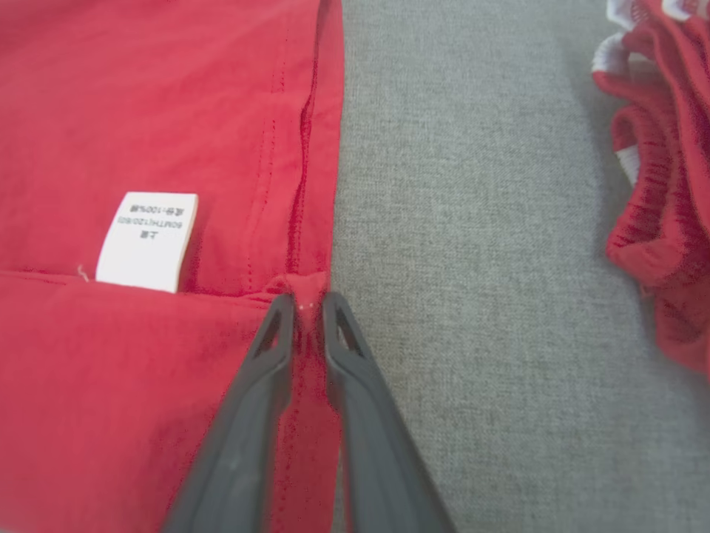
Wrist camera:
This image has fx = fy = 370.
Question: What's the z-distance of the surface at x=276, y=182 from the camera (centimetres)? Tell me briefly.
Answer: In this image, the depth of the surface at x=276, y=182 is roughly 13.7 centimetres.

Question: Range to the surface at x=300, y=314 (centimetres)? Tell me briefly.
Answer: Seen from the camera, the surface at x=300, y=314 lies at a depth of 10.7 centimetres.

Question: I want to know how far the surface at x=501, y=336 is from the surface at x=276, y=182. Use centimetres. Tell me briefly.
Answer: Between the surface at x=501, y=336 and the surface at x=276, y=182, the distance is 9.5 centimetres.

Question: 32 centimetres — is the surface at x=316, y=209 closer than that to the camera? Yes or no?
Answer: yes

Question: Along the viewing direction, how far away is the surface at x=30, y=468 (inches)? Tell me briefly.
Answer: The surface at x=30, y=468 has a depth from the camera of 3.6 inches.

